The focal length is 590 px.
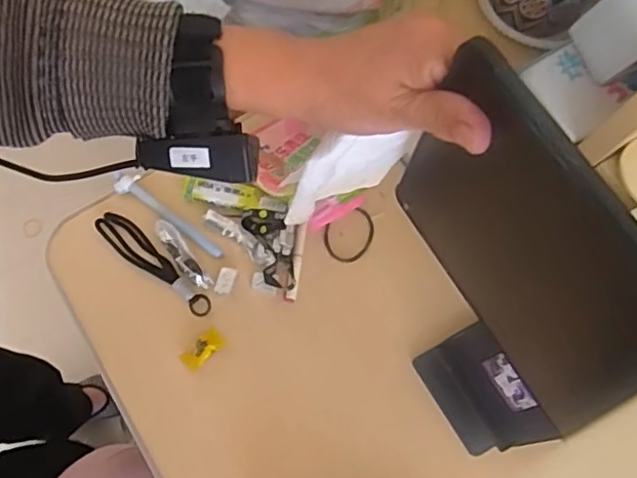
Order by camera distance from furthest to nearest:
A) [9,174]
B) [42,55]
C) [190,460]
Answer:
[9,174], [190,460], [42,55]

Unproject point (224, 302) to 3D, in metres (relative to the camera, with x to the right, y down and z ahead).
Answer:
(-0.098, 0.064, 0.590)

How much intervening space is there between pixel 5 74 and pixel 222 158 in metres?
0.12

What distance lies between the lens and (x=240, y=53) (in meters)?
0.31

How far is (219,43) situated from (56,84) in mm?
89

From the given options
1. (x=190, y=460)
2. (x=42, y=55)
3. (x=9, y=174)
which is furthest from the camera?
(x=9, y=174)

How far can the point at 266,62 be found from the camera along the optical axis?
12.21 inches

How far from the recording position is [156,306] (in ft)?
1.92

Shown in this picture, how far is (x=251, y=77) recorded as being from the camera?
31.2cm

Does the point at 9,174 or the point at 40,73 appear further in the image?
the point at 9,174

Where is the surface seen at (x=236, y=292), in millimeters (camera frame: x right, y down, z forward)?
(-85, 55, 590)

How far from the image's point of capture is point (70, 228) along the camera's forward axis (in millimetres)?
594

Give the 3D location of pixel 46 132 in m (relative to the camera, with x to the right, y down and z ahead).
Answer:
(-0.162, -0.063, 0.331)

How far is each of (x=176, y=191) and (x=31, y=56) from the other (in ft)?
1.09

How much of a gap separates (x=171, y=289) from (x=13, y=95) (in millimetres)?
321

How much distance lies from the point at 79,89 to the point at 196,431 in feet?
1.29

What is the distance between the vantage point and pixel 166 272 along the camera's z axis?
1.935 ft

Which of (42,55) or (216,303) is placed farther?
(216,303)

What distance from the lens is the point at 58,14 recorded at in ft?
0.94

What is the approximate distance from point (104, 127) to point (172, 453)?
0.37m

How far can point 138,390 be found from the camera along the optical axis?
1.915 ft

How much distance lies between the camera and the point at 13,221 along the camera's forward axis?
4.213 feet
